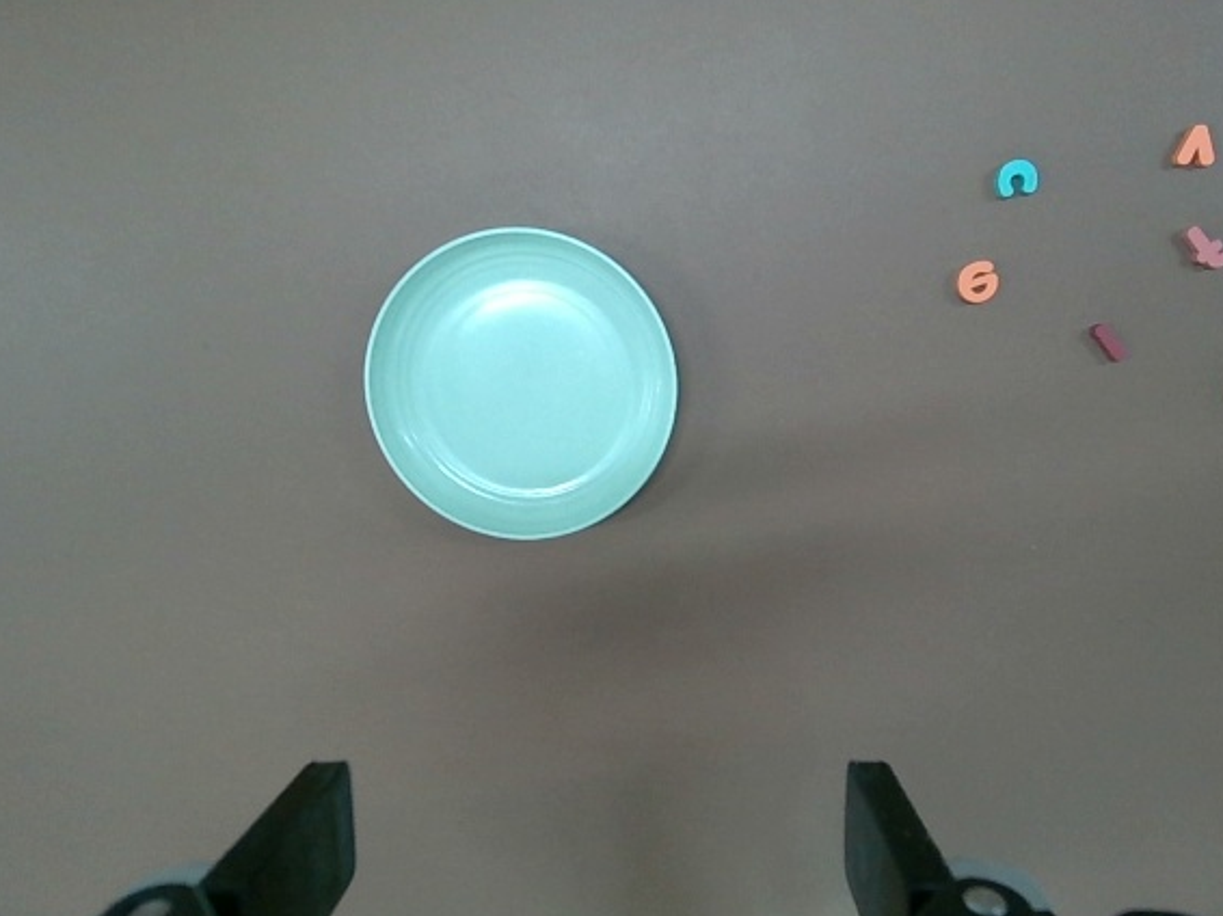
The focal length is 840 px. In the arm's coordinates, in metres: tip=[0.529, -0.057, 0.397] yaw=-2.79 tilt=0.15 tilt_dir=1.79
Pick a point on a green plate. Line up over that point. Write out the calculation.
Green plate: at (521, 372)
Going straight down, the gripper lands at: (650, 417)
Gap right in the picture ≈ -0.084 m
Gap up in the picture ≈ 0.030 m
Picture right, in the arm's axes = (cos(yaw), sin(yaw)) = (cos(-2.79), sin(-2.79)) = (-0.939, -0.344)
Picture up, in the arm's axes = (-sin(yaw), cos(yaw)) = (0.344, -0.939)
Move = gap right · picture right + gap up · picture up = -0.084 · (-0.939, -0.344) + 0.030 · (0.344, -0.939) = (0.089, 0.001) m
New position = tip + move = (0.529, -0.057) + (0.089, 0.001) = (0.618, -0.056) m
Length of the move = √(0.089² + 0.001²) = 0.089 m
Lined up to begin with (within 0.02 m)? 0.089 ≥ 0.02, so no
